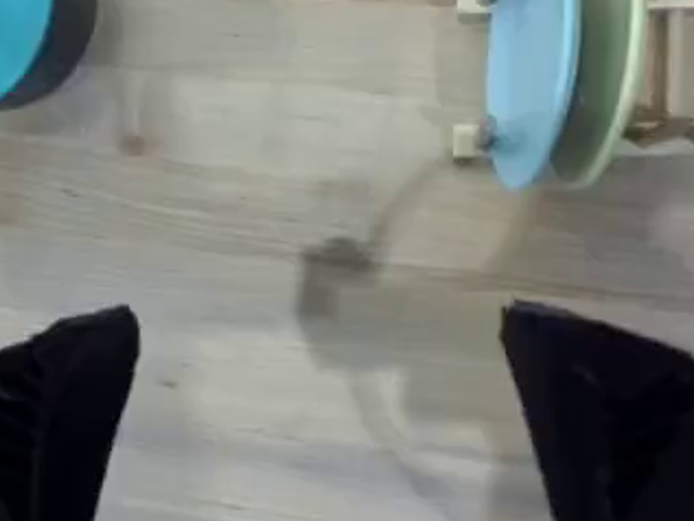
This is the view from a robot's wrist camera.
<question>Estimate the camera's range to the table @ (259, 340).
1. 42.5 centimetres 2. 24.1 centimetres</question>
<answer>1</answer>
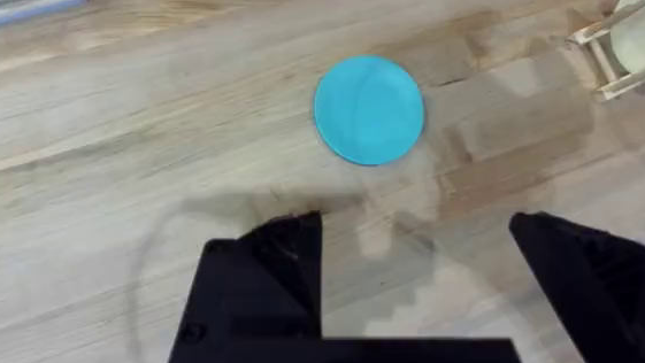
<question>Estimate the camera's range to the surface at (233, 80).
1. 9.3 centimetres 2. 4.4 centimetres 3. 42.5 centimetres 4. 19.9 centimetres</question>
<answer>3</answer>
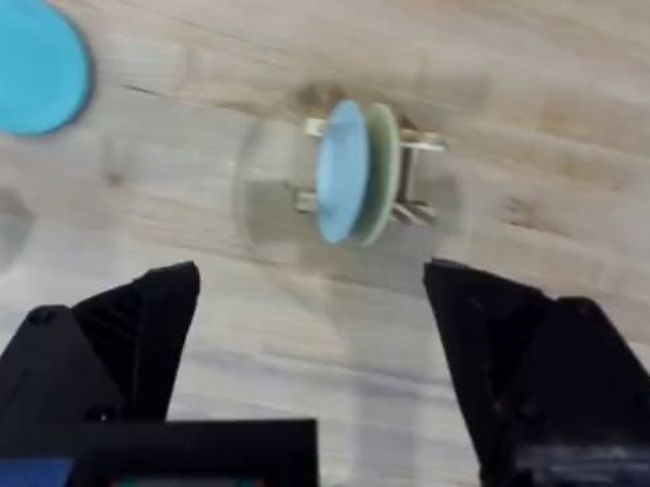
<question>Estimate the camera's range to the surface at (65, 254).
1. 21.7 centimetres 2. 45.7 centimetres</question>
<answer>2</answer>
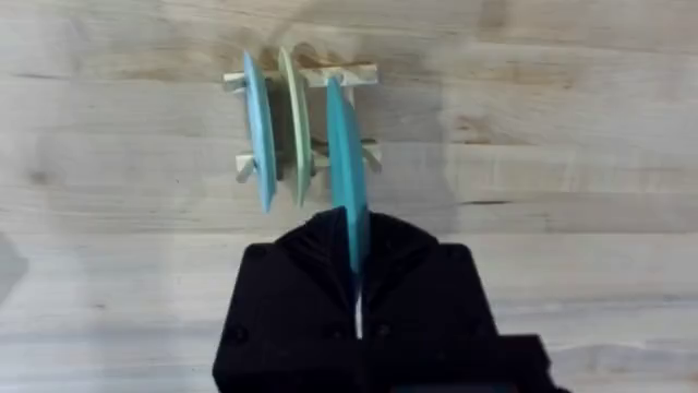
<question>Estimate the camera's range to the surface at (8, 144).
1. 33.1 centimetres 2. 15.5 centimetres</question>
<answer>1</answer>
